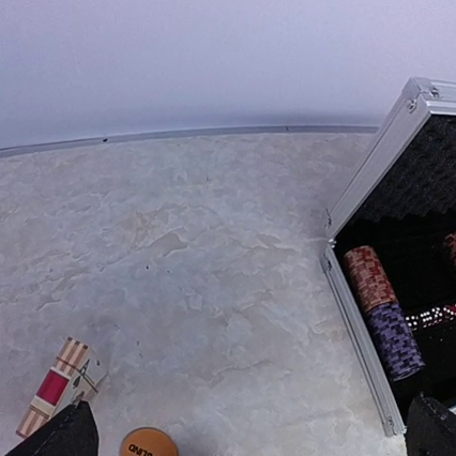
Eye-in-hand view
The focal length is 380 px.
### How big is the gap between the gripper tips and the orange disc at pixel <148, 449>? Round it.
about 0.24 m

